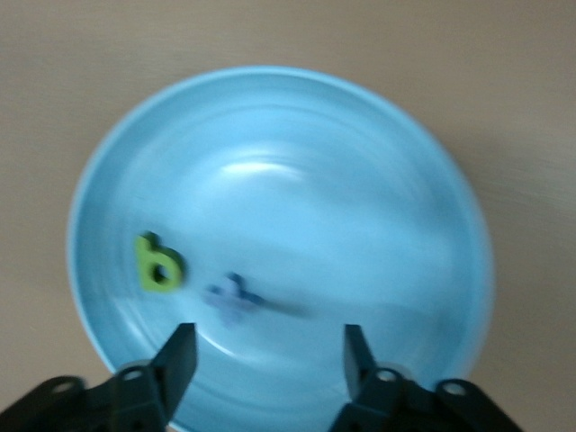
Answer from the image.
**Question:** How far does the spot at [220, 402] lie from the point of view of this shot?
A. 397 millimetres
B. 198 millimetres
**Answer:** B.

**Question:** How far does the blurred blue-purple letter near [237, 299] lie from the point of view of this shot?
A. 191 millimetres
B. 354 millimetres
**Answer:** A.

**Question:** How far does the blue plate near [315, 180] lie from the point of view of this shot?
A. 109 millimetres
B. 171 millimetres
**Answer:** B.

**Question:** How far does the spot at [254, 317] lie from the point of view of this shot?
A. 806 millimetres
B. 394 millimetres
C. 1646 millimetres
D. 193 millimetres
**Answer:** D.

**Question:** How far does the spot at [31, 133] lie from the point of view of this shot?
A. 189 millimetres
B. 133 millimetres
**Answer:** A.

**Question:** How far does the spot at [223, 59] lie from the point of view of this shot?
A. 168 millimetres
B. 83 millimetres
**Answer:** A.

